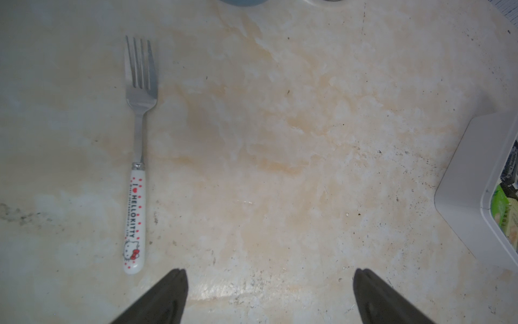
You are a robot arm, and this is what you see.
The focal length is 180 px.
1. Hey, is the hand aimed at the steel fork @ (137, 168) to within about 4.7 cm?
No
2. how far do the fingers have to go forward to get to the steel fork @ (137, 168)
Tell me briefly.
The along-axis distance from the fingertips to the steel fork @ (137, 168) works out to 75 mm.
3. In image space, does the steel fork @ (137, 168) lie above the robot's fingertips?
Yes.
